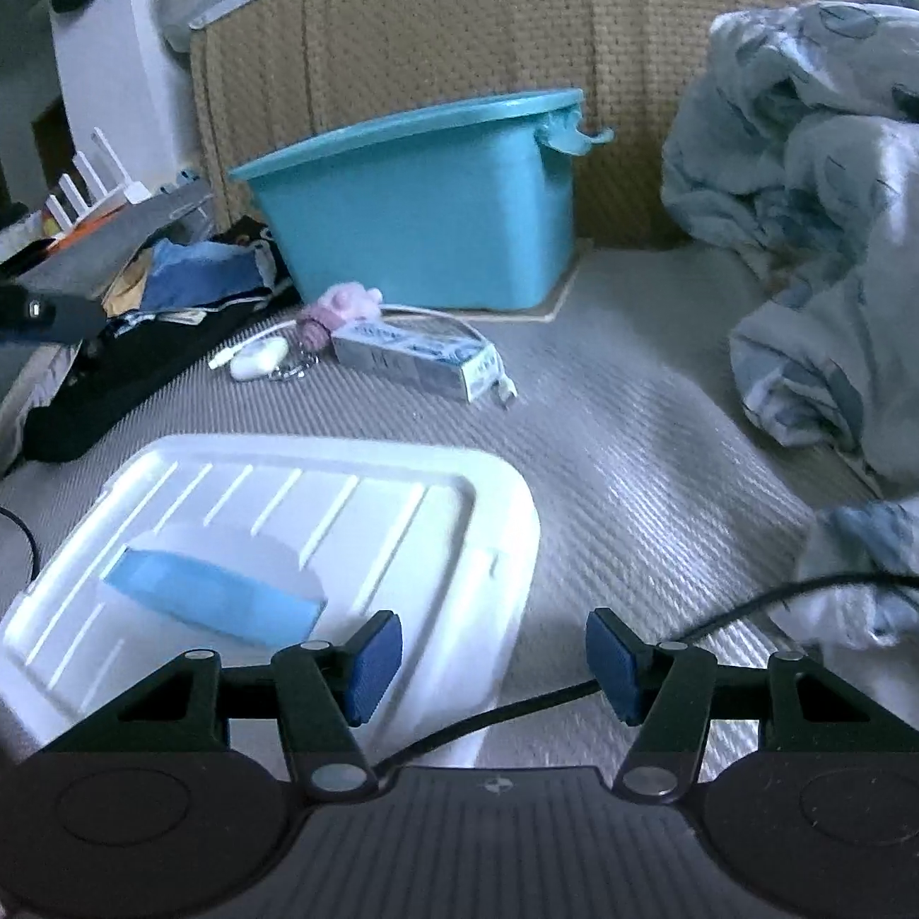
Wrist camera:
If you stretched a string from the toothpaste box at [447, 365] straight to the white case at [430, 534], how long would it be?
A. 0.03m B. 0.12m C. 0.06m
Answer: B
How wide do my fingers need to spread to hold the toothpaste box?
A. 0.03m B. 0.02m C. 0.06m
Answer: A
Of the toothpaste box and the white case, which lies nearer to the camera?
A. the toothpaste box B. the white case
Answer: B
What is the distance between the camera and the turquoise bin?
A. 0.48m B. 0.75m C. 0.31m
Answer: C
